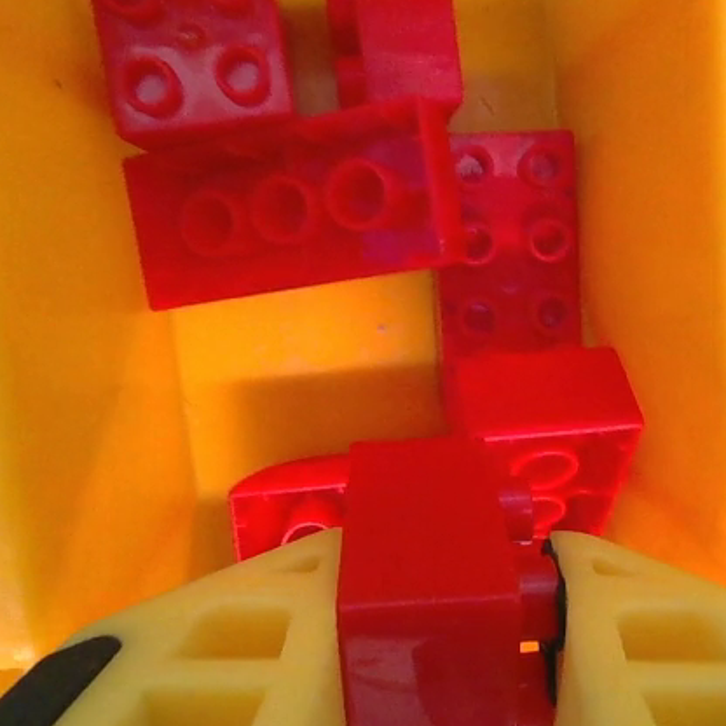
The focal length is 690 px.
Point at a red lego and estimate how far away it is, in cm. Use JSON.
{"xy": [187, 14], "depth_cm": 12.0}
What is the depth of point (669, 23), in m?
0.109
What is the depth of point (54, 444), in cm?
10.2
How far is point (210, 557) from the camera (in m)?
0.167
